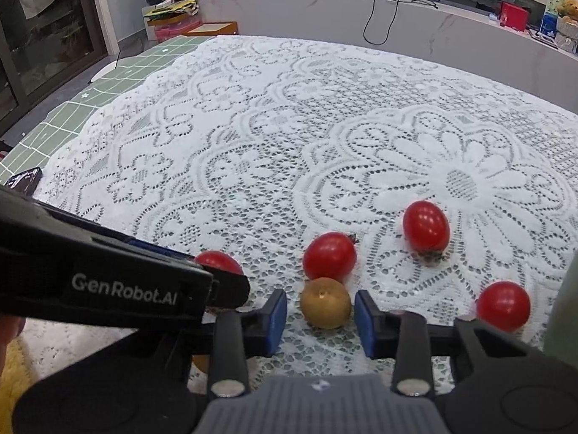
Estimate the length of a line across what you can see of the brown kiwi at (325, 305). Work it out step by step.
Real size ≈ 2.7 cm
Edges: (325, 277), (325, 329)
Size in the image = 329 - 277 = 52 px
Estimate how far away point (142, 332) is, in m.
0.079
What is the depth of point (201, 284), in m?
0.091
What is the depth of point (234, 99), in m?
0.330
